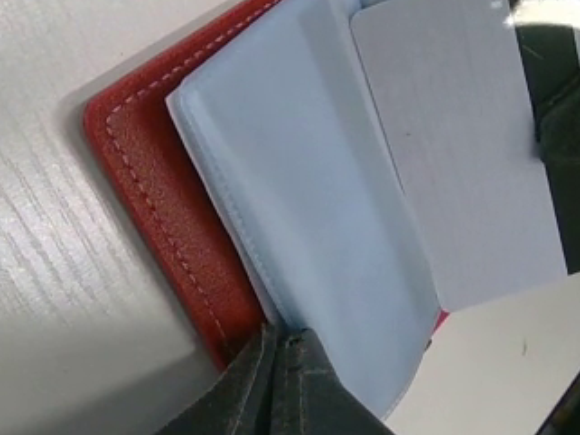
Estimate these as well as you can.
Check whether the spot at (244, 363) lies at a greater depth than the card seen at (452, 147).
no
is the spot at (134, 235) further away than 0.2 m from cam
no
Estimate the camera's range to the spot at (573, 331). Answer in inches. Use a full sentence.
The spot at (573, 331) sits 10.3 in from the camera.
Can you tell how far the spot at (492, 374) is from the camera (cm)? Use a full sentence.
The spot at (492, 374) lies at roughly 22.3 cm from the camera.
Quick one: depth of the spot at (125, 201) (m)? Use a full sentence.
Along the camera's viewing axis, the spot at (125, 201) is 0.127 m out.
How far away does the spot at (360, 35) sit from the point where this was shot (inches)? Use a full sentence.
Measured from the camera, the spot at (360, 35) is 6.4 in away.
